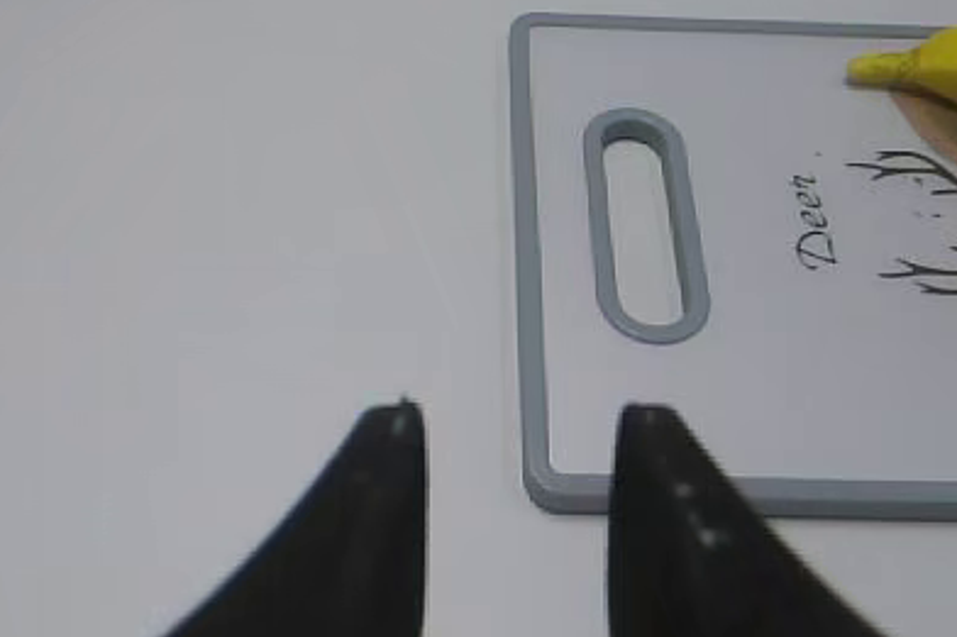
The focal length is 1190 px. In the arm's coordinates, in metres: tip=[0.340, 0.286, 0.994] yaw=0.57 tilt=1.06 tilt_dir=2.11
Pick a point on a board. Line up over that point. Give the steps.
Board: at (552, 364)
Where the gripper would land: below the picture
Offset right in the picture ~ 0.032 m
Offset up in the picture ~ 0.163 m
Picture right, in the arm's axes = (cos(yaw), sin(yaw)) = (cos(0.57), sin(0.57)) = (0.842, 0.540)
Picture up, in the arm's axes = (-sin(yaw), cos(yaw)) = (-0.540, 0.842)
Move = offset right * picture right + offset up * picture up = 0.032 * (0.842, 0.540) + 0.163 * (-0.540, 0.842) = (-0.061, 0.155) m
New position = tip + move = (0.340, 0.286) + (-0.061, 0.155) = (0.279, 0.441) m
Length of the move = sqrt((-0.061)**2 + 0.155**2) = 0.167 m
Lined up before moving (within 0.02 m)? 0.167 >= 0.02, so no
